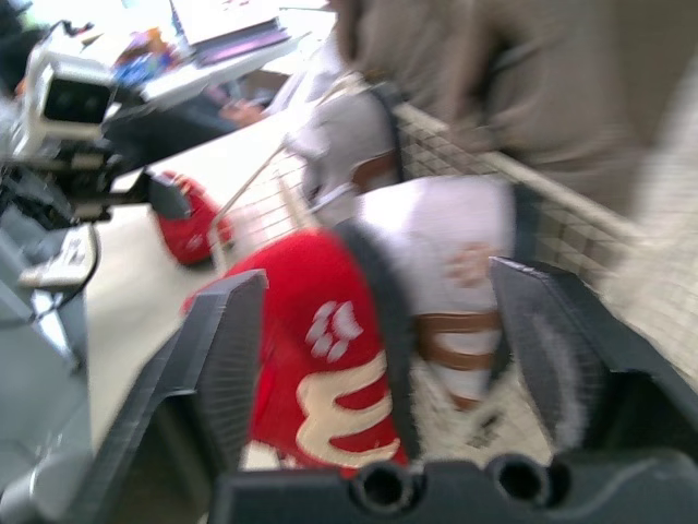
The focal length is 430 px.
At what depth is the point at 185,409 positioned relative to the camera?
2.53 inches

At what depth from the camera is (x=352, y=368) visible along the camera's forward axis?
0.504 ft

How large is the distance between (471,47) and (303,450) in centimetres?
17.0

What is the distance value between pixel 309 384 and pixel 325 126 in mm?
148

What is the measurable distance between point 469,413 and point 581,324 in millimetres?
105

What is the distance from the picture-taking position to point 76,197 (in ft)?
1.014

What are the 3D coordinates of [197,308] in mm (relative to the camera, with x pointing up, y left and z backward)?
(-8, 28, -78)

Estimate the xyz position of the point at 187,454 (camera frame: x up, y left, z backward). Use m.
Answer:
(-0.030, 0.026, -0.066)

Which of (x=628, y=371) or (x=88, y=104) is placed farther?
(x=88, y=104)

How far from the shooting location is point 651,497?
0.048 metres

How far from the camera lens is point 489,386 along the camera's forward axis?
0.160m

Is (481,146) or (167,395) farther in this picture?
(481,146)

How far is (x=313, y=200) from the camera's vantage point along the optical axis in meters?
0.257

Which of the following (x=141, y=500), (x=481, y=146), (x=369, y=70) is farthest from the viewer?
(x=369, y=70)

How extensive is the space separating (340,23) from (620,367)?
273 mm

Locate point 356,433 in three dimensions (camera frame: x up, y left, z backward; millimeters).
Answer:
(-64, -2, -161)

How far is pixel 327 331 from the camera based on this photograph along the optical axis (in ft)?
0.499

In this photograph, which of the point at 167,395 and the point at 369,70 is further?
the point at 369,70

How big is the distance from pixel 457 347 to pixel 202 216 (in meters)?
0.402

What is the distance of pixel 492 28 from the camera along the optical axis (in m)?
0.155

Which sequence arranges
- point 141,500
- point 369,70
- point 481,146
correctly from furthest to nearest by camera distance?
point 369,70 > point 481,146 > point 141,500

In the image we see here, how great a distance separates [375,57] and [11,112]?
0.977 ft

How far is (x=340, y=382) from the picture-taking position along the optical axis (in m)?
0.155
